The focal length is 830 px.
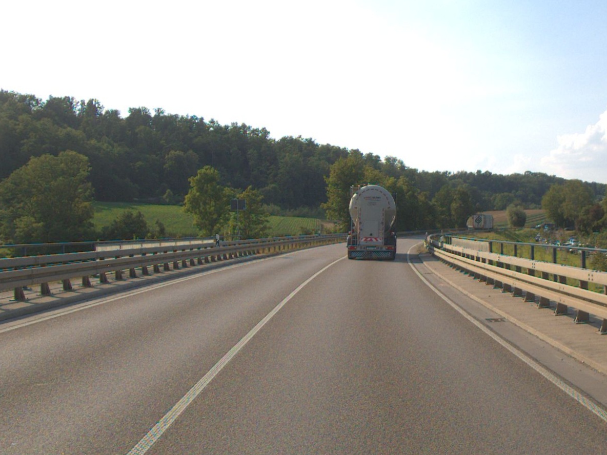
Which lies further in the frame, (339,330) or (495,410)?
(339,330)

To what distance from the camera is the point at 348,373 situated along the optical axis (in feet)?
29.8

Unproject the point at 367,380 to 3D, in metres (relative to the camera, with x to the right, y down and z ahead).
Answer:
(0.66, 1.51, 8.50)

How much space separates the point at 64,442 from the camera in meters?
6.11

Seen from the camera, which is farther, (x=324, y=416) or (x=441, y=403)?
(x=441, y=403)

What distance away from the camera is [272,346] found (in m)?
11.0

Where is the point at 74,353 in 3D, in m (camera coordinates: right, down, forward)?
(-2.82, 1.48, 10.38)

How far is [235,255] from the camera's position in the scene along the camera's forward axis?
138ft

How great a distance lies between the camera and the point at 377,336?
12.2m

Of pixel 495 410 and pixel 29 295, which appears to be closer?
pixel 495 410

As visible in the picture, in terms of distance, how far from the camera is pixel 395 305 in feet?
57.0

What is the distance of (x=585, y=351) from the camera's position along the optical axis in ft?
33.2

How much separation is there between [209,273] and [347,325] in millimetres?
15252

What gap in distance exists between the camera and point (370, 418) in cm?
683

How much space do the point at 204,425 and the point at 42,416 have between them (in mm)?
1377

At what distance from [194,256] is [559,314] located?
63.4 feet

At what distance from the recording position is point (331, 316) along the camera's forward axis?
15109 mm

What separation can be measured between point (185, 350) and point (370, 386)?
3.23m

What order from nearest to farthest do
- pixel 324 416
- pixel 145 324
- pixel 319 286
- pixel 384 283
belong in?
pixel 324 416 → pixel 145 324 → pixel 319 286 → pixel 384 283

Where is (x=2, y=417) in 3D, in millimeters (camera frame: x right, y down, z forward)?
(-2451, 1483, 6932)

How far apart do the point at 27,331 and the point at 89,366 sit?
332cm

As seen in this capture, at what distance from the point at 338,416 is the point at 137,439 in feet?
5.51

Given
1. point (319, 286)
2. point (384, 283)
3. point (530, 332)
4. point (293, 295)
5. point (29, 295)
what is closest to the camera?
point (530, 332)
